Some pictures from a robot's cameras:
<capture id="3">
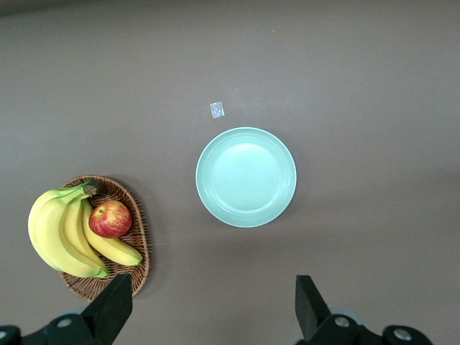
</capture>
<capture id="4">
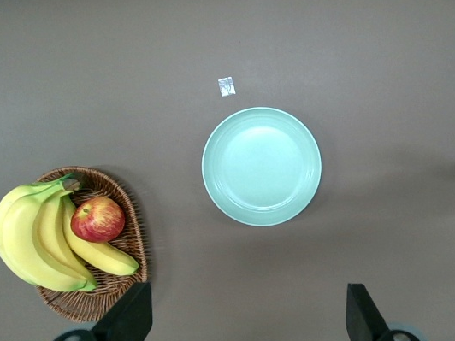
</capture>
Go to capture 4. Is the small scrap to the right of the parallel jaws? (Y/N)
N
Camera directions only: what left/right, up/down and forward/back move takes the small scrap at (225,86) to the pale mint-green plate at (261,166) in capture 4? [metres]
Right by 0.061 m; down by 0.134 m; forward by 0.006 m
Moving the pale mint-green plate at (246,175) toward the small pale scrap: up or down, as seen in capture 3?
Up
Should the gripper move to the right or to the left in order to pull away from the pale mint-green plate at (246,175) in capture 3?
Left
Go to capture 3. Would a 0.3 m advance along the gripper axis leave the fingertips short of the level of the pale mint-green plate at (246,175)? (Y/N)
Y
